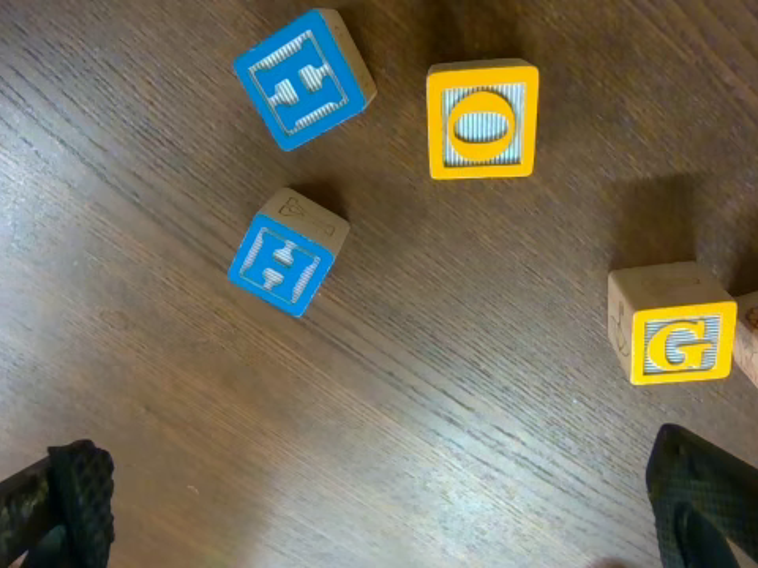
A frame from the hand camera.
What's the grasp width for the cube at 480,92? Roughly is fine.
3 centimeters.
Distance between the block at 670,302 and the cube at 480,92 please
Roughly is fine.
9 centimeters.
